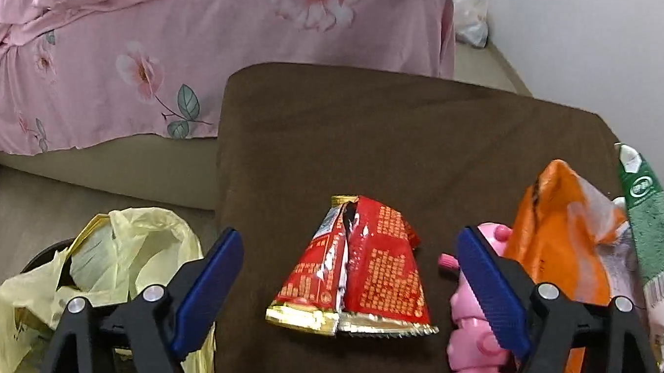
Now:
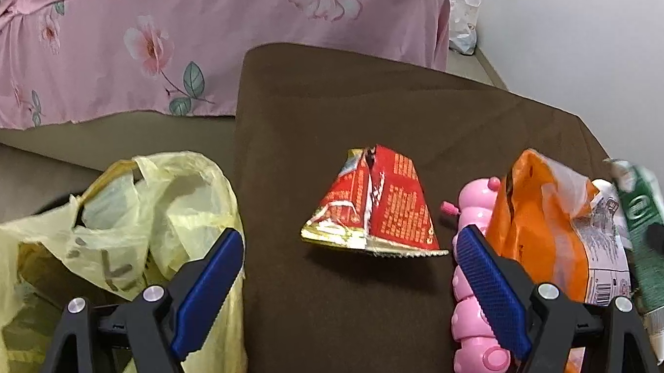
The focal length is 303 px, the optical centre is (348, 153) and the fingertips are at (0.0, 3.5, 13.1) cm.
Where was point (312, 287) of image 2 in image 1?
[284, 362]
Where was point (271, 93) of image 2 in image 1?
[251, 129]
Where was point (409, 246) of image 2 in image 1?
[394, 320]
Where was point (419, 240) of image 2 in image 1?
[405, 312]
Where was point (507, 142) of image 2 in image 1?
[520, 161]
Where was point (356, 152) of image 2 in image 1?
[338, 202]
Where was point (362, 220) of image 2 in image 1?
[334, 299]
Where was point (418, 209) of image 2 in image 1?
[405, 275]
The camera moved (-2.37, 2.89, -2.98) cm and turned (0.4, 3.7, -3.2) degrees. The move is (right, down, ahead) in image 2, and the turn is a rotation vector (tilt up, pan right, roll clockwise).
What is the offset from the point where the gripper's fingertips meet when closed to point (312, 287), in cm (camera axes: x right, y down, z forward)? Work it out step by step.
In image 1: (284, 362)
Lens distortion: too large to triangulate
Depth by eye ≈ 14.3 cm
Right of the camera ≈ -1.8 cm
Down from the camera ≈ 6.8 cm
From the fingertips = (right, down, depth) - fingertips = (-1.8, 6.8, 14.3) - (0.0, 3.5, 13.1) = (-1.8, 3.3, 1.2) cm
Between the fingers? no
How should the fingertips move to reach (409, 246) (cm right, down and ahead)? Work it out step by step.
In image 1: (394, 320)
Lens distortion: too large to triangulate
Depth by eye ≈ 14.8 cm
Right of the camera ≈ 3.1 cm
Down from the camera ≈ 4.8 cm
From the fingertips = (right, down, depth) - fingertips = (3.1, 4.8, 14.8) - (0.0, 3.5, 13.1) = (3.1, 1.3, 1.7) cm
Between the fingers? maybe
